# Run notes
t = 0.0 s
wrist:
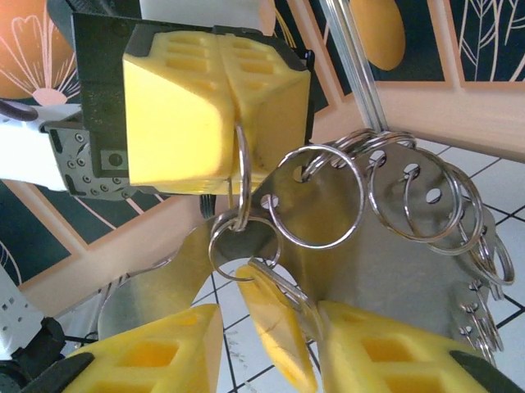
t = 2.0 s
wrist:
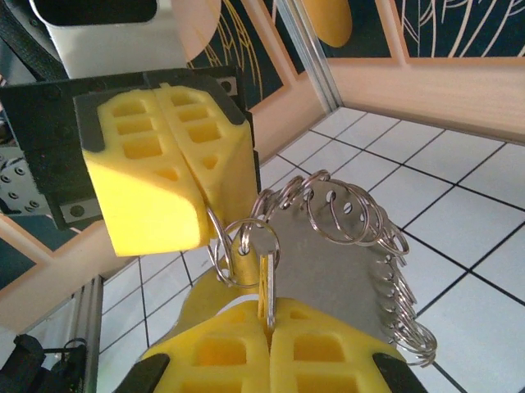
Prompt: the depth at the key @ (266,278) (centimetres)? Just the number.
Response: 8.2

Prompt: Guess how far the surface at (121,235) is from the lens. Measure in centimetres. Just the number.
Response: 9.5

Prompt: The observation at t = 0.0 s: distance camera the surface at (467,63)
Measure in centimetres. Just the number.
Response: 49.6

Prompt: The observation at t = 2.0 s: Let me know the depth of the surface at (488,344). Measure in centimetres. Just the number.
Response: 29.1

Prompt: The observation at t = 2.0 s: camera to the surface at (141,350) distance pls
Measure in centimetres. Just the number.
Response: 51.3

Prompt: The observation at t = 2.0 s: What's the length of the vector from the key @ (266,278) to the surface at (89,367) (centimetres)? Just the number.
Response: 60.0

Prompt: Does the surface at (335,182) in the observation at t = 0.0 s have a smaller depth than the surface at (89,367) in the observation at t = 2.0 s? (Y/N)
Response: Y

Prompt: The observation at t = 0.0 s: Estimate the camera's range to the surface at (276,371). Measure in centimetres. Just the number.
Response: 37.6

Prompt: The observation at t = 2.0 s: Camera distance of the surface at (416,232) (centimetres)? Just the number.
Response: 41.7

